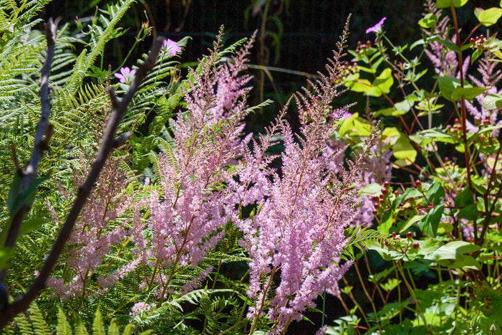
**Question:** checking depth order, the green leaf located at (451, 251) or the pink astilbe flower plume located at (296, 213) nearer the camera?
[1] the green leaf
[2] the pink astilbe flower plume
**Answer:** 2

